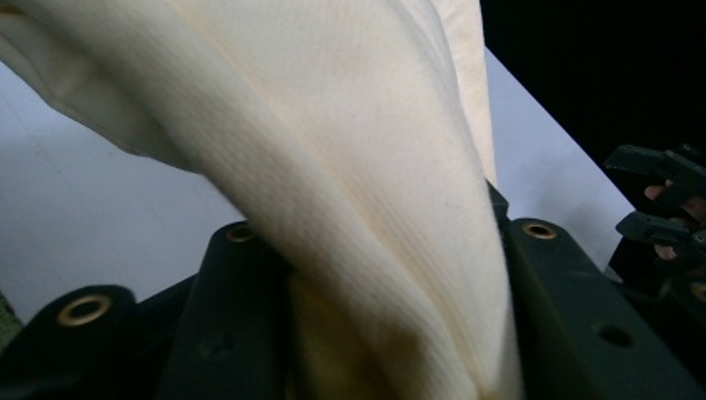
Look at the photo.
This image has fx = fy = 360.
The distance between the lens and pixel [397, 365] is sixty millimetres.
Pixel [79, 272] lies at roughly two hundred millimetres from the camera.
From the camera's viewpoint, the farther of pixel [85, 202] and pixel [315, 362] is pixel [85, 202].
